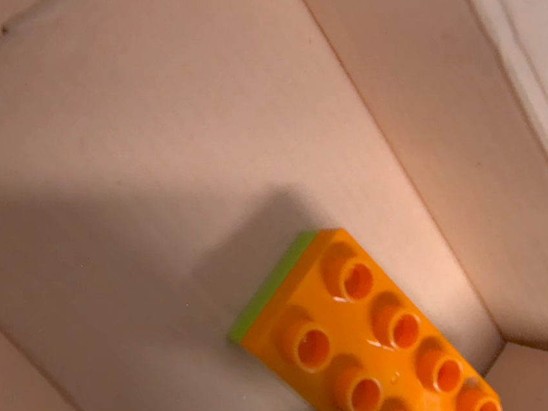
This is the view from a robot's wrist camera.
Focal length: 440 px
pixel column 302, row 274 camera depth	9.6 cm
measured depth of the orange studded brick at pixel column 374, row 360	9.9 cm
sensor-to-pixel column 443, row 358 distance	10.3 cm
the orange studded brick at pixel column 374, row 360 ↔ pixel column 360, row 79 distance	6.7 cm
distance pixel column 294, row 273 to pixel column 100, row 335	4.4 cm
